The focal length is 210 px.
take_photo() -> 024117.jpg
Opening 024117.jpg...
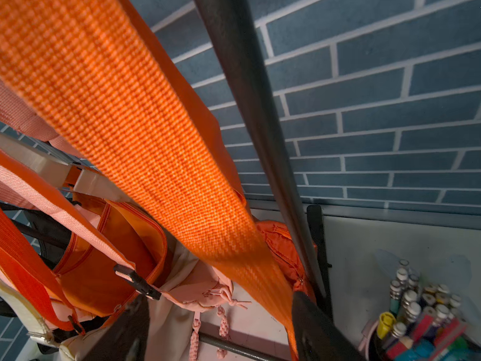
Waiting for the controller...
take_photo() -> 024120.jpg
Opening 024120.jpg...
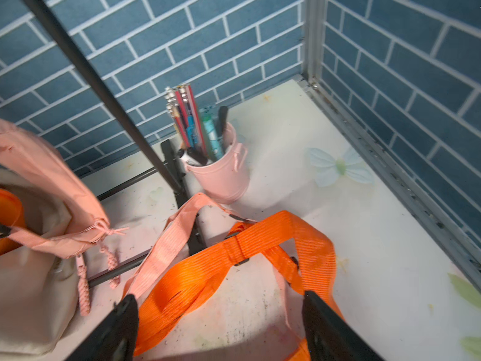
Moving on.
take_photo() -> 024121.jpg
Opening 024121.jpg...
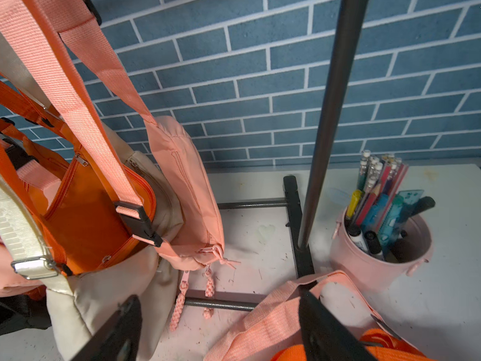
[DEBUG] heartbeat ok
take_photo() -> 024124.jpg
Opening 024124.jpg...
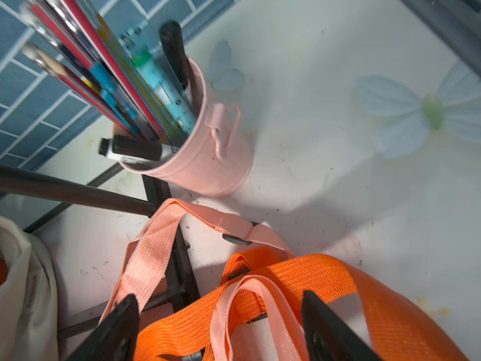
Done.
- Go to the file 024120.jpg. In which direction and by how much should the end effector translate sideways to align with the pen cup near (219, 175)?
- Right 7 millimetres
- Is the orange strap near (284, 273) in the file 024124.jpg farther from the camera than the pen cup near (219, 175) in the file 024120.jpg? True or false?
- False
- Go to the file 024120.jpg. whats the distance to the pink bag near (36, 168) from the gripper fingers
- 384 millimetres
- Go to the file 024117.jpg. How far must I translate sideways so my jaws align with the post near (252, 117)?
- Right 15 millimetres
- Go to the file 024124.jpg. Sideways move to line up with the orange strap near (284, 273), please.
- Right 54 millimetres
